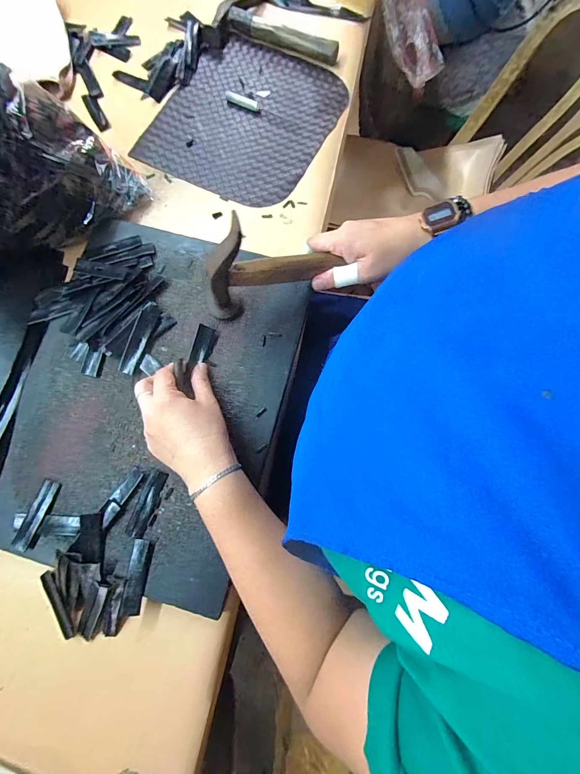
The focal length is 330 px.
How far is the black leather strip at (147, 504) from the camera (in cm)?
34.9
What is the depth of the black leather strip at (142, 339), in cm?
38.0
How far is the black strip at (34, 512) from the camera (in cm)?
34.8
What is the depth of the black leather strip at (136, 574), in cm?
33.3
